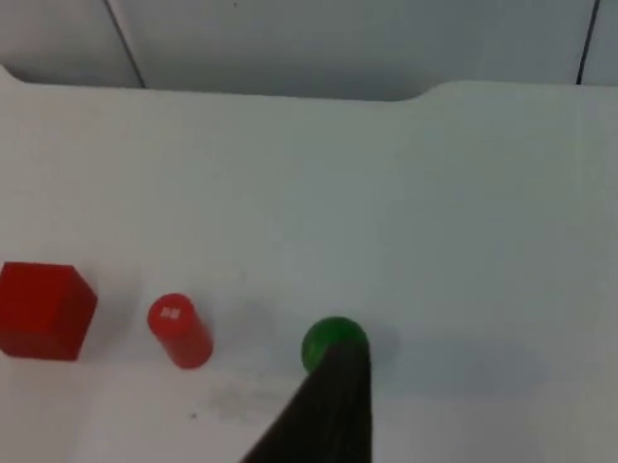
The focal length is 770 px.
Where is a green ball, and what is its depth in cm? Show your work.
Pixel: (337, 329)
Opposite edges: (301, 353), (357, 324)
Span in the image = sqrt((357 - 301)^2 + (353 - 324)^2) = 63 px
Physical span ≈ 4.1 cm
Depth = focal length * physical span / span in the image = 770 * 4.1 / 63 = 50.1 cm
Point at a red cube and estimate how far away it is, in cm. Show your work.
Pixel: (48, 302)
Opposite edges: (44, 359), (49, 264)
Span in the image = sqrt((49 - 44)^2 + (359 - 264)^2) = 95 px
Physical span ≈ 6.5 cm
Depth = focal length * physical span / span in the image = 770 * 6.5 / 95 = 52.7 cm
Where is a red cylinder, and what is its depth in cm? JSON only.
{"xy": [174, 323], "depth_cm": 48.5}
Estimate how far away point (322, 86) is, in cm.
71.4
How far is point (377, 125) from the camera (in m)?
0.661
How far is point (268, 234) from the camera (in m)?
0.595
